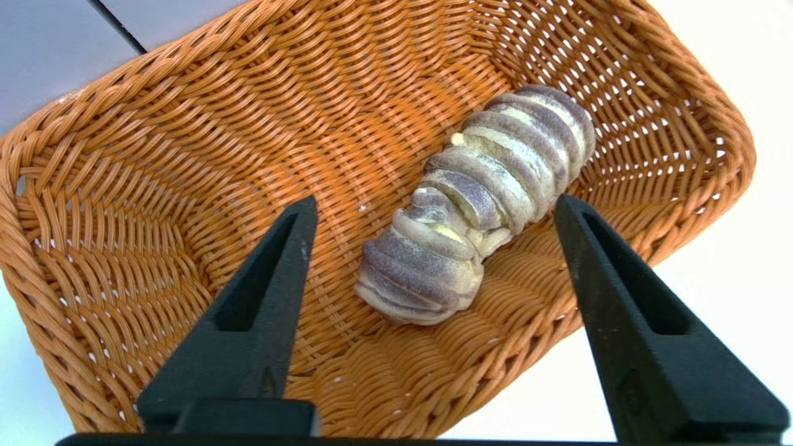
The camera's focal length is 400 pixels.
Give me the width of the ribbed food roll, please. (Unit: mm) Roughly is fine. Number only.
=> 59
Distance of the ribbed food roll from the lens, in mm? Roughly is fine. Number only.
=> 202
